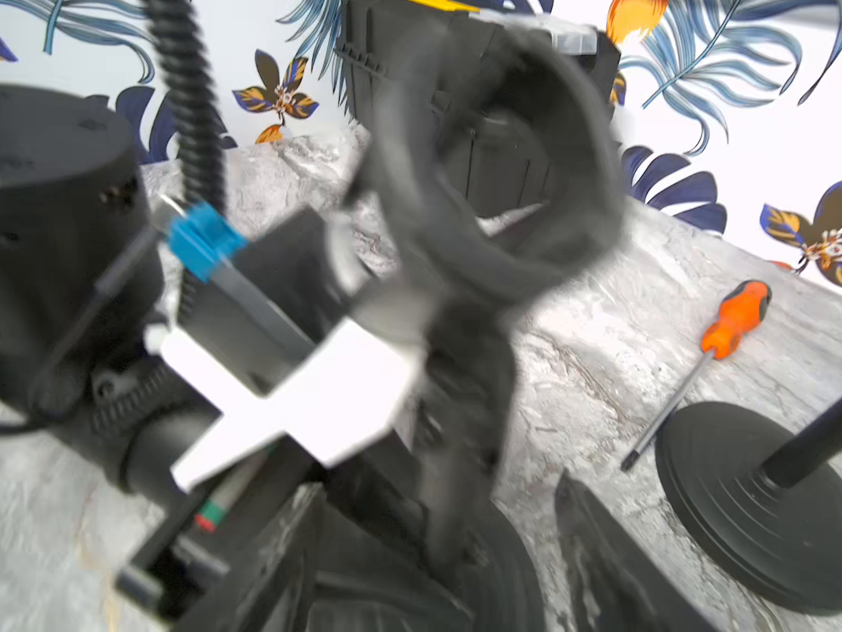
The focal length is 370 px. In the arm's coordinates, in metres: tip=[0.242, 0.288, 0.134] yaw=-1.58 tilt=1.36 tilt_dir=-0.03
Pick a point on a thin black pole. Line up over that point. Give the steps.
Thin black pole: at (833, 425)
Going straight down, the gripper lands at: (428, 589)
Gap right in the picture ≈ 0.202 m
Gap up in the picture ≈ 0.069 m
Picture right, in the arm's axes = (cos(yaw), sin(yaw)) = (cos(-1.58), sin(-1.58)) = (-0.009, -1.000)
Picture up, in the arm's axes = (-sin(yaw), cos(yaw)) = (1.000, -0.009)
Move = gap right × picture right + gap up × picture up = 0.202 × (-0.009, -1.000) + 0.069 × (1.000, -0.009) = (0.067, -0.203) m
Goal = tip + move = (0.242, 0.288) + (0.067, -0.203) = (0.309, 0.085) m
Length of the move = √(0.067² + (-0.203)²) = 0.214 m
Lined up already (within 0.02 m)? 0.214 ≥ 0.02, so no
